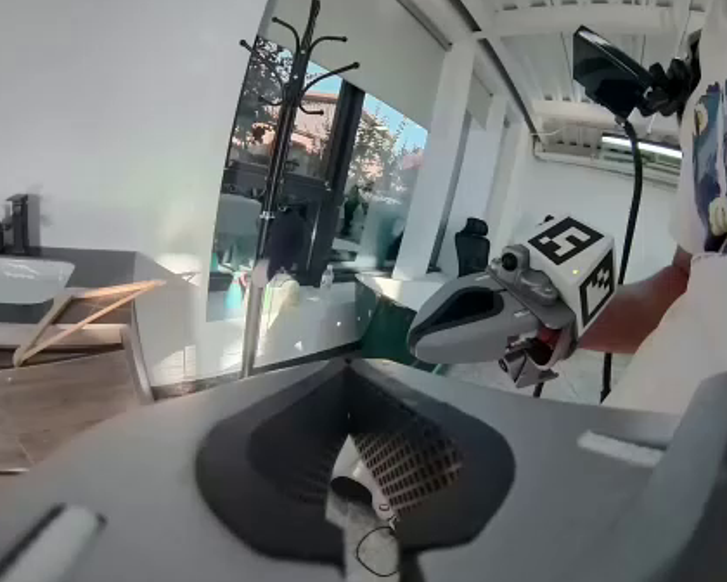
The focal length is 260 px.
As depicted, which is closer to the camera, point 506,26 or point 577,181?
point 506,26

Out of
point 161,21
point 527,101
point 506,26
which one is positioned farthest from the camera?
point 527,101

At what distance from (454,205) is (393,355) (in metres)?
1.66

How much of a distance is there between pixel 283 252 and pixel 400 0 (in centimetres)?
186.1

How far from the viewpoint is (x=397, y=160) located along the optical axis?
6.158ft

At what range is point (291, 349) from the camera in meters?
1.56

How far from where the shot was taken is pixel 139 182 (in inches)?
25.88

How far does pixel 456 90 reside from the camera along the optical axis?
164.2 cm

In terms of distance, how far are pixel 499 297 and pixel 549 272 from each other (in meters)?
0.05

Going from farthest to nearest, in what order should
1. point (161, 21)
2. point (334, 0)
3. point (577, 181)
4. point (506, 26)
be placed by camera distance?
point (577, 181) → point (506, 26) → point (334, 0) → point (161, 21)

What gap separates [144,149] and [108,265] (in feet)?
1.32

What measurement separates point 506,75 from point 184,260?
317.1 centimetres

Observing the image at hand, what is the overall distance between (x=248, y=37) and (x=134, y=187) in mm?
704

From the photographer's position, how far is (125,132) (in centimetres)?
54.8

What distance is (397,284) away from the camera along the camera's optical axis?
1.97 meters

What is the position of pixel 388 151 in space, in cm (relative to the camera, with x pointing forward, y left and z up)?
(176.9, -20.0, 103.5)

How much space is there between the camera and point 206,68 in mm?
608

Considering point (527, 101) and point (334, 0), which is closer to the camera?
point (334, 0)

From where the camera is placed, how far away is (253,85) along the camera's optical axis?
993 mm

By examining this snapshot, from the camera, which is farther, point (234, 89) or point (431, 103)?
point (431, 103)

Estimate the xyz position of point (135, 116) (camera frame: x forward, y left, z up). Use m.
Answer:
(0.546, 0.742, 0.527)

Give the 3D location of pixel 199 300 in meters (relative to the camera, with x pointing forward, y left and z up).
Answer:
(1.010, 0.691, -0.063)

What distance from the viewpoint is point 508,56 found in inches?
61.50
